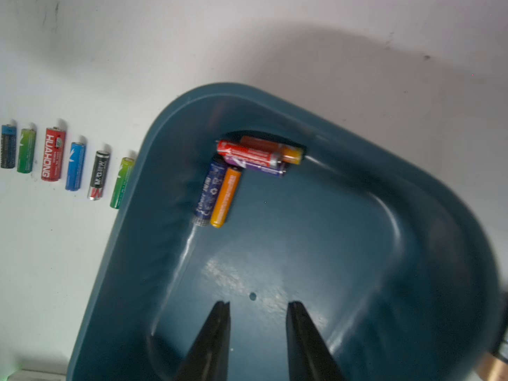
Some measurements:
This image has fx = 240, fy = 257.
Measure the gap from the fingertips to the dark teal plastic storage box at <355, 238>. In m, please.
Close to 0.089 m.
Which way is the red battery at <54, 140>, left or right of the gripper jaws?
Looks like left.
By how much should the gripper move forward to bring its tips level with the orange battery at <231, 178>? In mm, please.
Approximately 87 mm.
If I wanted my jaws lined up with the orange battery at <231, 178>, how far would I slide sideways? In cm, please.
Probably 1.5 cm to the left.
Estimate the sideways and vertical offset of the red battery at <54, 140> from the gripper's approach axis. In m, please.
The gripper should go 0.183 m to the left and 0.023 m up.
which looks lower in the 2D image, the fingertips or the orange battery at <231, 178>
In the 2D image, the fingertips appear lower than the orange battery at <231, 178>.
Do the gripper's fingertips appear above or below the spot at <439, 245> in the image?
The gripper's fingertips appear below the spot at <439, 245> in the image.
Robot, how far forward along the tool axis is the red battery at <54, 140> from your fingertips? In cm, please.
Approx. 14.4 cm.
